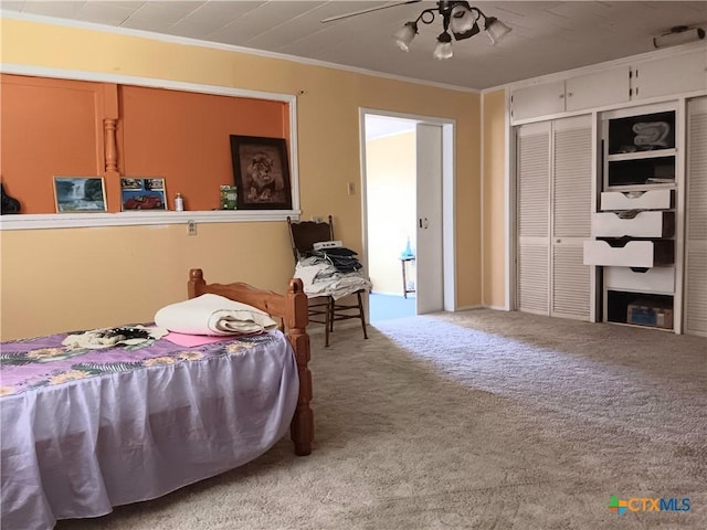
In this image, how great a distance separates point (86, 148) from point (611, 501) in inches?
143

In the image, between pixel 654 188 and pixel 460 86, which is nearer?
pixel 654 188

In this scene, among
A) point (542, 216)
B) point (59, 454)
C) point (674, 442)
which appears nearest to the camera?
point (59, 454)

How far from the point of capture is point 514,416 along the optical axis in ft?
9.50

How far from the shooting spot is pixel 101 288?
3951mm

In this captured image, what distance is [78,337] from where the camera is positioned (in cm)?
252

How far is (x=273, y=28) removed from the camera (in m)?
4.03

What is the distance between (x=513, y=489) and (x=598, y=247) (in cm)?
335

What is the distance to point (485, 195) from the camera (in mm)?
6145

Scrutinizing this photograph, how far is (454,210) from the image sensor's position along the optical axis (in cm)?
597

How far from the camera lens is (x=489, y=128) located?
19.8ft

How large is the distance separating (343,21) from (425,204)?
7.95 feet

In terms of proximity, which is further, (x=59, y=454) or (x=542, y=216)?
(x=542, y=216)

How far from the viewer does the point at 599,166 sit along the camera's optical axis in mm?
5195

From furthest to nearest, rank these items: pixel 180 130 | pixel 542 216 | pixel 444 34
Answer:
pixel 542 216
pixel 180 130
pixel 444 34

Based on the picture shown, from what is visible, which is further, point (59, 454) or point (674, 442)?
point (674, 442)

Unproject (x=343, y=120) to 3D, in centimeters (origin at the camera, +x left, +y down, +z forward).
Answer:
(9, -126, 510)

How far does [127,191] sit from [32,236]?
68cm

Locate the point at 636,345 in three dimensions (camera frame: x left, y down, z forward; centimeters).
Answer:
(-210, 59, 433)

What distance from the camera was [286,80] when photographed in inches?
187

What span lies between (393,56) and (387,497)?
12.1 feet

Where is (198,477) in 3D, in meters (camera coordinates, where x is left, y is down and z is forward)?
(0.58, 0.79, 2.17)

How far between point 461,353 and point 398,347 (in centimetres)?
50
